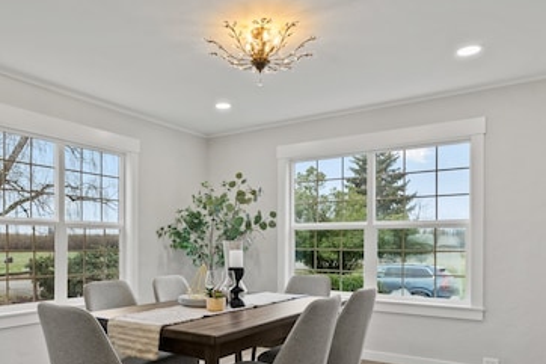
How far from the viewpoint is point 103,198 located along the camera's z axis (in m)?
4.47

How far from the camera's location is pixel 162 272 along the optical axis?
5008 mm

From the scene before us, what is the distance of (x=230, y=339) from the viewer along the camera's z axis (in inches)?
77.3

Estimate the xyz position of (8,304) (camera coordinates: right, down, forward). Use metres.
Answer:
(-2.22, 1.02, 3.49)

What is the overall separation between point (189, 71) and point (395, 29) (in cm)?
156

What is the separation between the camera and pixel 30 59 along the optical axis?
11.0 feet

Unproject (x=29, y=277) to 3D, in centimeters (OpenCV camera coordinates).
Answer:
(-212, 82, 367)

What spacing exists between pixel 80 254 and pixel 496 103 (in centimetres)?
399

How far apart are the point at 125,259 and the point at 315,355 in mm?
3048

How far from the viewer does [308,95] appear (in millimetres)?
4472

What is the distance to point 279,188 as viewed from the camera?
5284mm

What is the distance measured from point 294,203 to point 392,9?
2.74m

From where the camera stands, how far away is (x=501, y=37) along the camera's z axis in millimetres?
3394

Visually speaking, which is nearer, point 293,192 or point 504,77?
point 504,77

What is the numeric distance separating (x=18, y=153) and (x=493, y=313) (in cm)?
433

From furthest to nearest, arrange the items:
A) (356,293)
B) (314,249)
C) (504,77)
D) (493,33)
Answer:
(314,249) > (504,77) > (493,33) > (356,293)

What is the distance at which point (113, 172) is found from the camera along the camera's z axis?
464 centimetres

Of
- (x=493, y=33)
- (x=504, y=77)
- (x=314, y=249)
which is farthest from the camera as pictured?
(x=314, y=249)

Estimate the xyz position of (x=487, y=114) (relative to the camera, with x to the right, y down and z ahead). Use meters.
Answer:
(1.85, -0.56, 4.38)

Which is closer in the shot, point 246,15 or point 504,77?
point 246,15

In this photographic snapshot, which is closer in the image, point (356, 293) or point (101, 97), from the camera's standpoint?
point (356, 293)

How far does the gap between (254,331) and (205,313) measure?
483mm

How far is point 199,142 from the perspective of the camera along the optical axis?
576 cm
